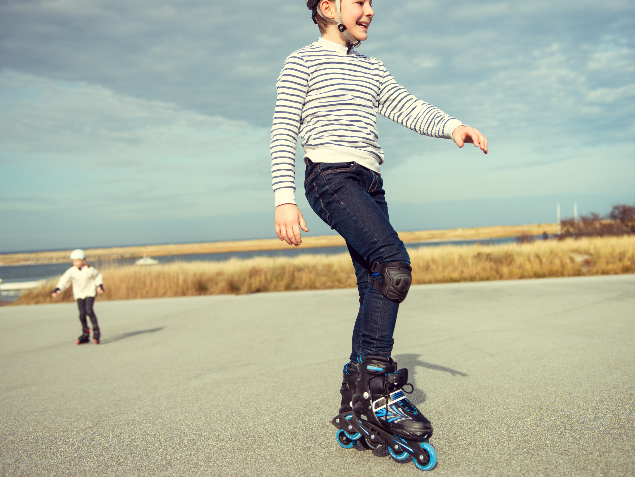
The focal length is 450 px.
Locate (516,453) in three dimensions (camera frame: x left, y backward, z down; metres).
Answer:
(-0.87, -1.92, 0.93)

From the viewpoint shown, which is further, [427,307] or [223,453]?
[427,307]

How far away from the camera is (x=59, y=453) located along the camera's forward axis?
88.4 inches

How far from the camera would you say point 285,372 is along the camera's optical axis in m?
3.74

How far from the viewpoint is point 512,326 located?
17.6 ft

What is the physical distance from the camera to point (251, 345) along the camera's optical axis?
5137 millimetres

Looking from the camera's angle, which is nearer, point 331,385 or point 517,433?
point 517,433

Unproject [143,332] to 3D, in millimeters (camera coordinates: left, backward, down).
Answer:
(2644, -6822, 1422)

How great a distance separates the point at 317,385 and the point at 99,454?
1511 mm

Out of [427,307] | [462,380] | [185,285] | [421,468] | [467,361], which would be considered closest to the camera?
[421,468]

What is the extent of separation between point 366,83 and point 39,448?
2.51m

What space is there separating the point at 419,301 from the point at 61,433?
6592 millimetres

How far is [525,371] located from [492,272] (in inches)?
430

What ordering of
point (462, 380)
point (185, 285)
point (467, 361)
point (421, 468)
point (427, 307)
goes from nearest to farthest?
1. point (421, 468)
2. point (462, 380)
3. point (467, 361)
4. point (427, 307)
5. point (185, 285)

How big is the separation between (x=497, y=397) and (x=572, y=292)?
6619 millimetres

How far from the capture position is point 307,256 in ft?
67.3

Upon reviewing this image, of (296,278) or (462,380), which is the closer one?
(462,380)

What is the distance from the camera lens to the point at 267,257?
65.0 feet

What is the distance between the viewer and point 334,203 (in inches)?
76.6

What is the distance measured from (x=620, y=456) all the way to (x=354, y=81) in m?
2.00

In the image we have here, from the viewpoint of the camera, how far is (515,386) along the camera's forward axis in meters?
2.97

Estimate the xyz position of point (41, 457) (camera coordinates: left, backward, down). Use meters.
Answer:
(1.35, -2.21, 1.07)

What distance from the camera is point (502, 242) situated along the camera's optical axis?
3426cm
